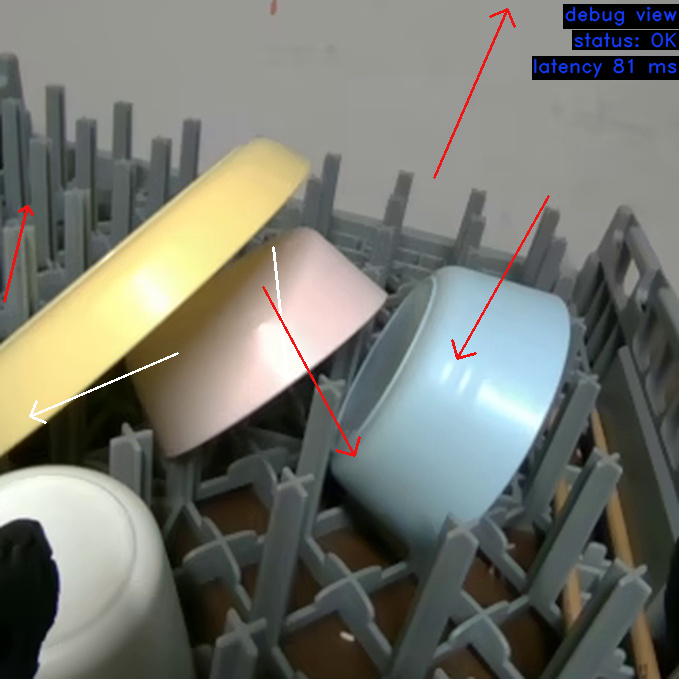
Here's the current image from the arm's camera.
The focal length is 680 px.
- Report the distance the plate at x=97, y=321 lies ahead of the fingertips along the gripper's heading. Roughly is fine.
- Around 4 in.
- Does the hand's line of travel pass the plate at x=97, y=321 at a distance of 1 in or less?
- No.
